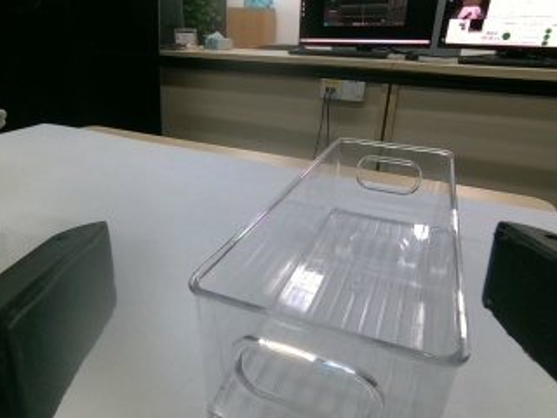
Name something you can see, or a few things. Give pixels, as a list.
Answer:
- clear bin [347, 262]

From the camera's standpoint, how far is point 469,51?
1.607 m

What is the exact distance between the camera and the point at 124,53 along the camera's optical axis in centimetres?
140.4

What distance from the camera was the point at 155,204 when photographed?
1.247 ft

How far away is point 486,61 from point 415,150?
1376mm

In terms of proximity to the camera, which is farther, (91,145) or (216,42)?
(216,42)

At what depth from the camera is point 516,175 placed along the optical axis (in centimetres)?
141.9

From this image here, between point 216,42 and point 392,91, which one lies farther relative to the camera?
point 216,42

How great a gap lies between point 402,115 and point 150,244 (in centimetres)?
136.2

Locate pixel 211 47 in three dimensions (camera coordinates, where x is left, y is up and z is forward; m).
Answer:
(0.363, 0.869, 2.021)

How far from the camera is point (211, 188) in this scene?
1.387 ft

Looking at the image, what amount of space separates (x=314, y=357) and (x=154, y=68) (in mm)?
1459

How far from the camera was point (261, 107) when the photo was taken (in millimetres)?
1647

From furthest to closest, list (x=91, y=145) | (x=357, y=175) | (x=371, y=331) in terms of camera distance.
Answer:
(x=91, y=145) → (x=357, y=175) → (x=371, y=331)

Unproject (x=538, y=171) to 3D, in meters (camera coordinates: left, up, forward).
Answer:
(-0.934, 0.135, 1.388)

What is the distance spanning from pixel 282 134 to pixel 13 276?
164.2cm

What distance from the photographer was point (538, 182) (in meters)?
1.402

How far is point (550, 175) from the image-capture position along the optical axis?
1.378 meters
